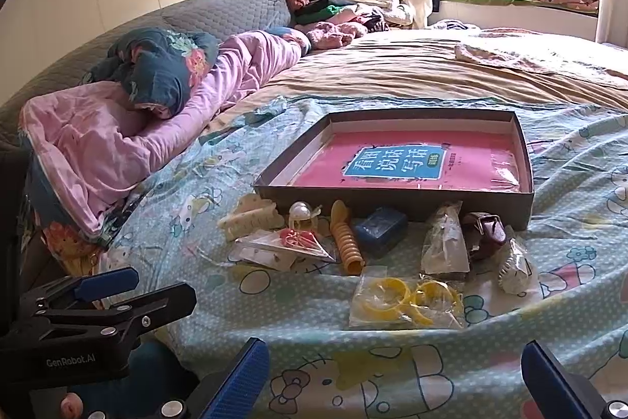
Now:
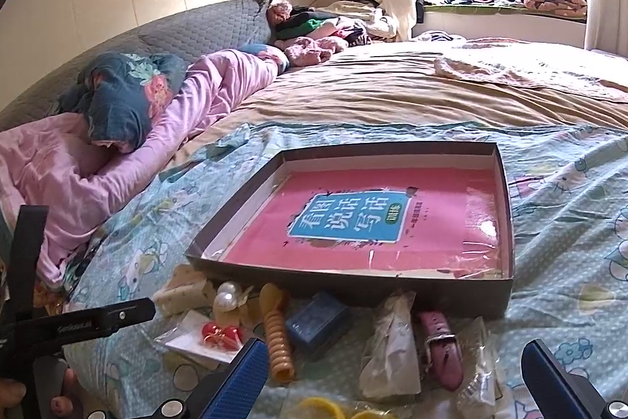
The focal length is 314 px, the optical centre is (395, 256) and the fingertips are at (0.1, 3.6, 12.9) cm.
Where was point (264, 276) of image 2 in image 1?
[333, 196]
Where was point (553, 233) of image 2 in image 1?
[561, 176]
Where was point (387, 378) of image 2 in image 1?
[444, 258]
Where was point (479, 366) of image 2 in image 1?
[513, 249]
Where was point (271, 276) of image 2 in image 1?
[340, 194]
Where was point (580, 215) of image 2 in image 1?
[583, 166]
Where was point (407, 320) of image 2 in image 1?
[456, 220]
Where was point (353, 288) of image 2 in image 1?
[409, 202]
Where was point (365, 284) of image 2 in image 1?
[420, 198]
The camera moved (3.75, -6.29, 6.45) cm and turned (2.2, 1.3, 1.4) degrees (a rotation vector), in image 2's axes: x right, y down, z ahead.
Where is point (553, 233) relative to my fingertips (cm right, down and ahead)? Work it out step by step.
In image 1: (561, 176)
Lens distortion: too large to triangulate
Depth ≈ 26.2 cm
Right of the camera ≈ 14.6 cm
Down from the camera ≈ -2.1 cm
Offset = (right, down, depth) - fingertips = (14.6, -2.1, 26.2) - (0.1, 3.6, 12.9) = (14.5, -5.7, 13.3) cm
Between the fingers? no
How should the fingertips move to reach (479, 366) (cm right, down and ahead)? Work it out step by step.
In image 1: (513, 249)
Lens distortion: too large to triangulate
Depth ≈ 17.6 cm
Right of the camera ≈ 5.1 cm
Down from the camera ≈ 6.6 cm
Offset = (right, down, depth) - fingertips = (5.1, 6.6, 17.6) - (0.1, 3.6, 12.9) = (5.0, 3.0, 4.7) cm
Between the fingers? no
